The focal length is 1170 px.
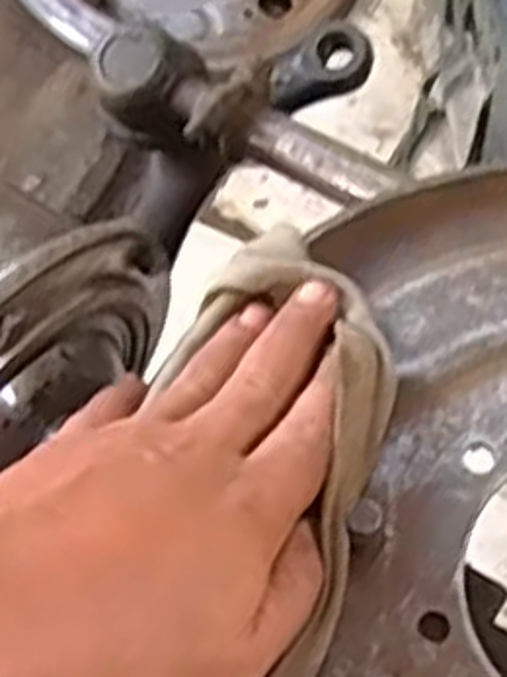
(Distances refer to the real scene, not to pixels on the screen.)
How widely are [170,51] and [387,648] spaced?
10.44 inches

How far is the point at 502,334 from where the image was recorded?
0.39m

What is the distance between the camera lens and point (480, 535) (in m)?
0.74

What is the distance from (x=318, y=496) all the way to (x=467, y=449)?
0.06 meters

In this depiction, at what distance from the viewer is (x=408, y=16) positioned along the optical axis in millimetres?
945

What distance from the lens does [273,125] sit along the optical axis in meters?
0.47

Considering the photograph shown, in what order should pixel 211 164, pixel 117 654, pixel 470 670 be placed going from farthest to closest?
pixel 211 164, pixel 470 670, pixel 117 654

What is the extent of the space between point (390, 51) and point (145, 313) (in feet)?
1.71

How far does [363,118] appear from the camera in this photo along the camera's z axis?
2.996 feet

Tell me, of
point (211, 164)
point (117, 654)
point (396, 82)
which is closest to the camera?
point (117, 654)

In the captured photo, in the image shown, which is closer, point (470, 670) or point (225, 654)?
point (225, 654)

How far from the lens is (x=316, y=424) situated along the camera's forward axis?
1.147 ft

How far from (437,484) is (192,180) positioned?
0.21 metres

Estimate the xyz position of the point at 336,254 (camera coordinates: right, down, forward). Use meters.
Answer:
(0.029, -0.029, 0.412)

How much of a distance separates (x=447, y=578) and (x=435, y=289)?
0.320 feet

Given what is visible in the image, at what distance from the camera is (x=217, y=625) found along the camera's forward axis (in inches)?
11.65

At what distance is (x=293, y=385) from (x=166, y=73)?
179 mm

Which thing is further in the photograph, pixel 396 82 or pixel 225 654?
pixel 396 82

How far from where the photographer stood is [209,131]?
18.17 inches

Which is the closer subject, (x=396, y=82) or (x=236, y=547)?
(x=236, y=547)

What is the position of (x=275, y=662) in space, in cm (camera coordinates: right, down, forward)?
(0.6, 9.1, 32.2)

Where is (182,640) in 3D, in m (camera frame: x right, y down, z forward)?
(-0.018, 0.076, 0.291)

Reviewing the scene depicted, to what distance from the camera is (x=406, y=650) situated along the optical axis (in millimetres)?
341
